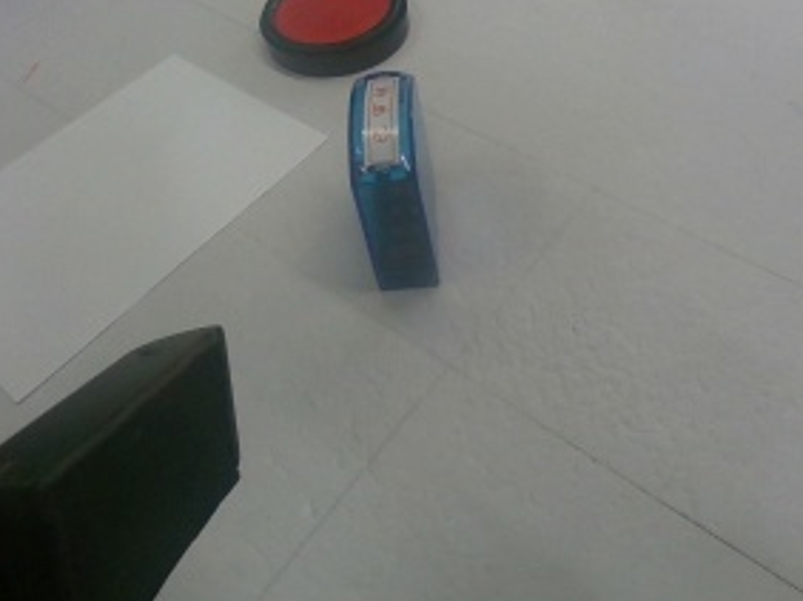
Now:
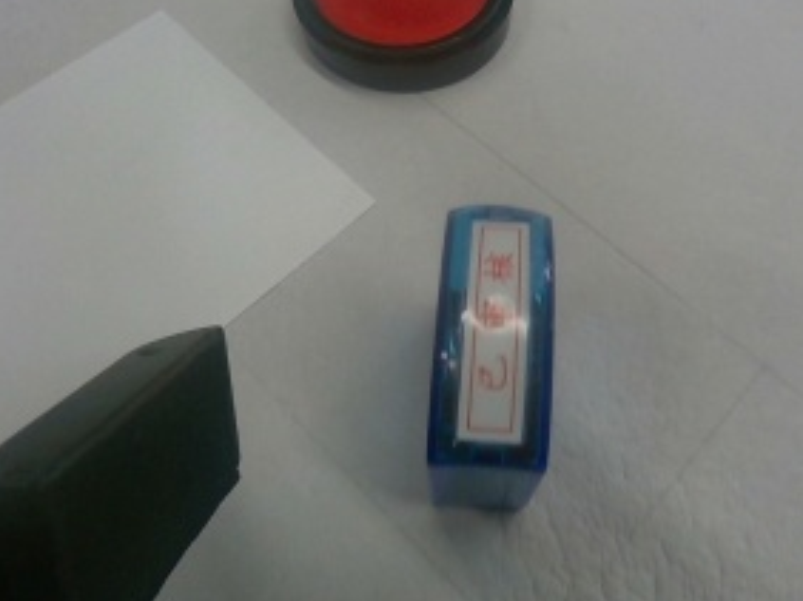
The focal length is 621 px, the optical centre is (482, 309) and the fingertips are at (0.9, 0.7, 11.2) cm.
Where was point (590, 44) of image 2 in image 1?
[465, 29]
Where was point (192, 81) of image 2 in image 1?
[198, 90]
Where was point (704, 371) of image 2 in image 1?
[554, 197]
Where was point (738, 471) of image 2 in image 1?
[581, 246]
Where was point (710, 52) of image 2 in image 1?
[545, 24]
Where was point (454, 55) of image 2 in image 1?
[371, 44]
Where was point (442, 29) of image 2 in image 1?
[361, 29]
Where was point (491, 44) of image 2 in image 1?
[396, 35]
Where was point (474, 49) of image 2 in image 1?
[384, 39]
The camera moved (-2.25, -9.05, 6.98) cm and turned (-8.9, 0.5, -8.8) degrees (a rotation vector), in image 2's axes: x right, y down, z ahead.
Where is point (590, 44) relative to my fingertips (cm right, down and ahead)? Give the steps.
Match in image 1: (465, 29)
Lens distortion: small
Corrected for the turn = (465, 29) rotated by (8.9, -0.5, 8.8) degrees = (513, -96)
Parallax in y = -96 − 44 = -140 px
Pixels from centre = -96 − 309 = -405 px
Depth = (focal length × move down − pixels from centre × move ahead) / parallax = (621 × (-9.05) − (-405) × 6.98) / (-140) = (-5620.05 − (-2826.9)) / (-140) = -2793.15 / (-140) = 20.0 cm
Right of the camera = (x − centre x) × depth / focal length = (590 − 482) × 20.0 / 621 = 3.5 cm
Down from the camera = (y − centre y) × depth / focal length = (44 − 309) × 20.0 / 621 = -8.5 cm
From the fingertips = (right, down, depth) − fingertips = (3.5, -8.5, 20.0) − (0.9, 0.7, 11.2) = (2.6, -9.2, 8.8) cm
Would closing now pinch that exact spot? no
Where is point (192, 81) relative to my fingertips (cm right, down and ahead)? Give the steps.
Match in image 1: (198, 90)
Lens distortion: small
Corrected for the turn = (198, 90) rotated by (8.9, -0.5, 8.8) degrees = (217, -73)
Parallax in y = -73 − 81 = -154 px
Pixels from centre = -73 − 309 = -382 px
Depth = (focal length × move down − pixels from centre × move ahead) / parallax = (621 × (-9.05) − (-382) × 6.98) / (-154) = (-5620.05 − (-2666.36)) / (-154) = -2953.69 / (-154) = 19.2 cm
Right of the camera = (x − centre x) × depth / focal length = (192 − 482) × 19.2 / 621 = -9.0 cm
Down from the camera = (y − centre y) × depth / focal length = (81 − 309) × 19.2 / 621 = -7.0 cm
From the fingertips = (right, down, depth) − fingertips = (-9.0, -7.0, 19.2) − (0.9, 0.7, 11.2) = (-9.9, -7.7, 8.0) cm
Would closing now pinch that exact spot? no
